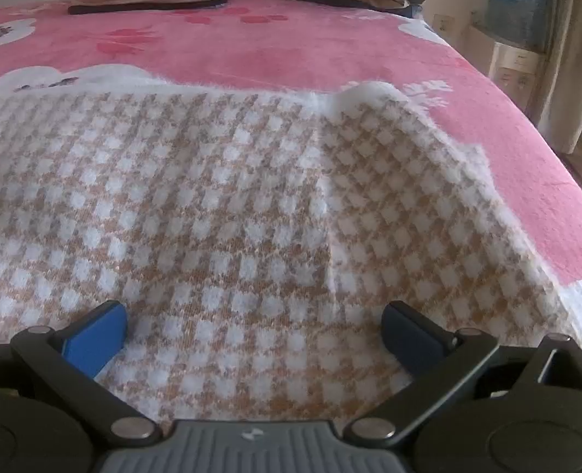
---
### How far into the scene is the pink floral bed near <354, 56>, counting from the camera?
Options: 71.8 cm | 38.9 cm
38.9 cm

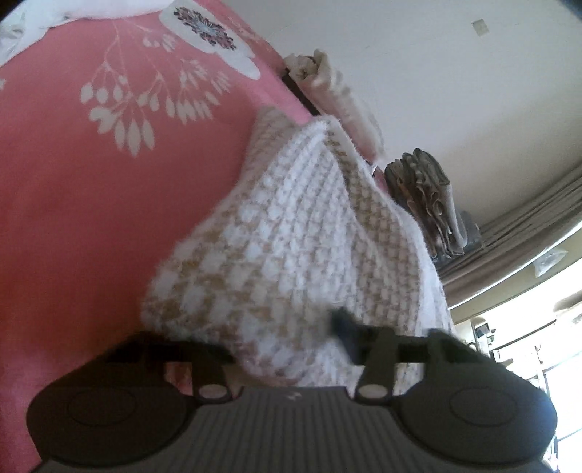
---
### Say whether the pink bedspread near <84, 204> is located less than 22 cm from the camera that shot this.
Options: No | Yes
Yes

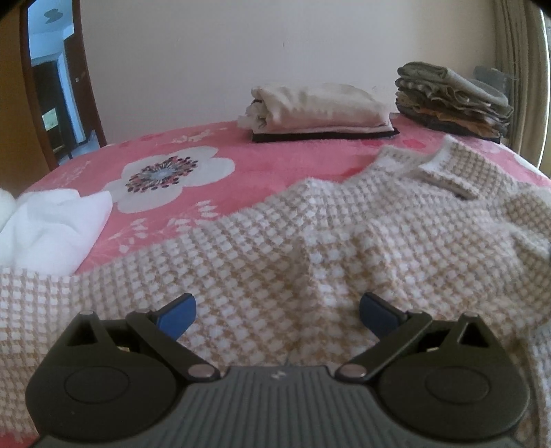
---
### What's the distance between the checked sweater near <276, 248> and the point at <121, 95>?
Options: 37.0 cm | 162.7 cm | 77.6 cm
162.7 cm

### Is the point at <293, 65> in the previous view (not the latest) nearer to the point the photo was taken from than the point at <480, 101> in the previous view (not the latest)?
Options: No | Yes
Yes

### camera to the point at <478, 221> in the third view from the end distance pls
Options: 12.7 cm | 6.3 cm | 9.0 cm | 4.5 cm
12.7 cm

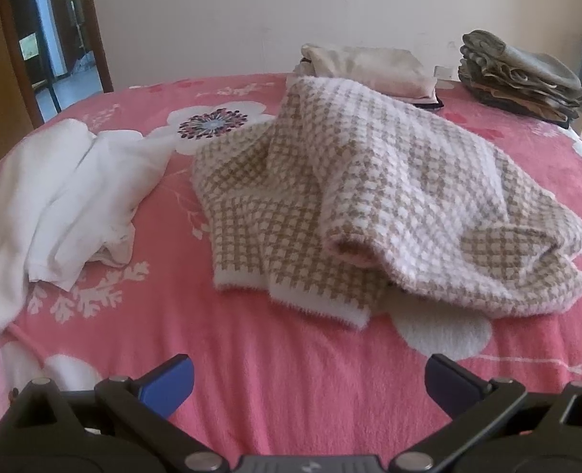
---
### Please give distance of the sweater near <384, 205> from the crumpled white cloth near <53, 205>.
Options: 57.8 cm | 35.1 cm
35.1 cm

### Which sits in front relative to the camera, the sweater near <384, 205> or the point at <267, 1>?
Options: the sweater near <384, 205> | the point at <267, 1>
the sweater near <384, 205>

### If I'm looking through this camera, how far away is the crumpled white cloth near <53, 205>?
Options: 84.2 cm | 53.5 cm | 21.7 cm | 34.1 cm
34.1 cm

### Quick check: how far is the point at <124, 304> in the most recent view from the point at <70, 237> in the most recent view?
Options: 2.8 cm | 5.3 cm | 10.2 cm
10.2 cm

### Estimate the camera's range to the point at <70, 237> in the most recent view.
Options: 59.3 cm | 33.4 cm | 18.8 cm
33.4 cm

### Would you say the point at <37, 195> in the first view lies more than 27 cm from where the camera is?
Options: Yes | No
No

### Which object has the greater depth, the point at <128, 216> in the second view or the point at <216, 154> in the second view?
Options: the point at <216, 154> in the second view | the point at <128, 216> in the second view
the point at <216, 154> in the second view

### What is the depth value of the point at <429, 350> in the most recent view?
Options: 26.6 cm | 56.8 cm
26.6 cm

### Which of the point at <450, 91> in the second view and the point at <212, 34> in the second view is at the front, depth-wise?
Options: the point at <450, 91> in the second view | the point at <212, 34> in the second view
the point at <212, 34> in the second view

